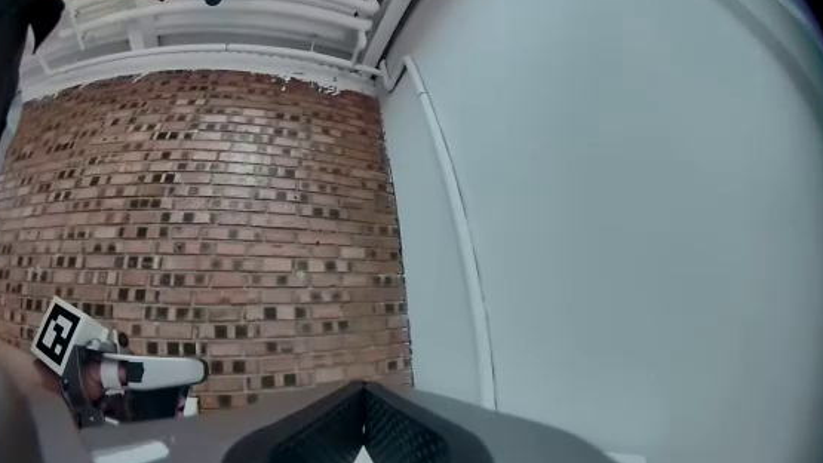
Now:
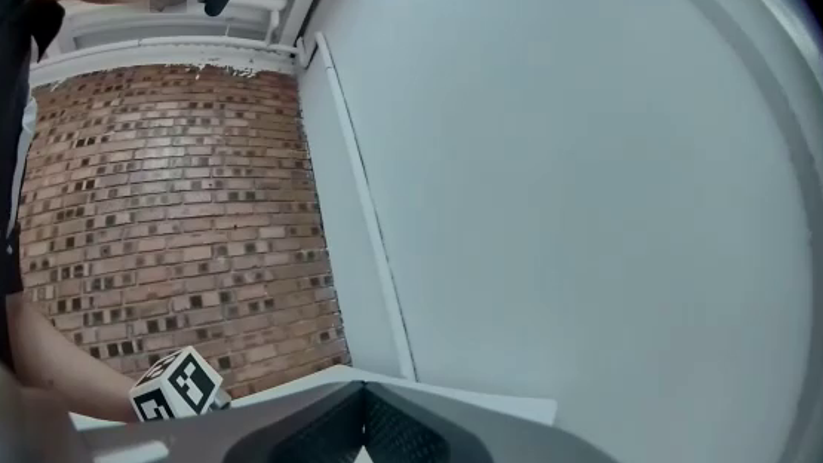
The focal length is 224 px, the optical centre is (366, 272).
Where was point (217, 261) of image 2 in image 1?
[296, 276]
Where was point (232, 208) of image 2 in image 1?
[315, 223]
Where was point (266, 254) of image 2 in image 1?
[345, 274]
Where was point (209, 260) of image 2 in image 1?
[289, 273]
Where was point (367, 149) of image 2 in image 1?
[467, 181]
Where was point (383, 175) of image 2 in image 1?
[486, 211]
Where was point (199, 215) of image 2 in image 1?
[282, 227]
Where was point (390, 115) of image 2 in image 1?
[498, 150]
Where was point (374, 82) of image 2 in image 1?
[478, 114]
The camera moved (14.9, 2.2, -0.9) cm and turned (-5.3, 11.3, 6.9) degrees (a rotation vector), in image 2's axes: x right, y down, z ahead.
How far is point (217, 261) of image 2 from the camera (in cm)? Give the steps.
Match in image 1: (296, 276)
Lens distortion: too large to triangulate
Depth by eye: about 77.1 cm
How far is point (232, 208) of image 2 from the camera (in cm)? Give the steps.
Match in image 1: (315, 223)
Lens distortion: too large to triangulate
Depth by eye: about 83.7 cm
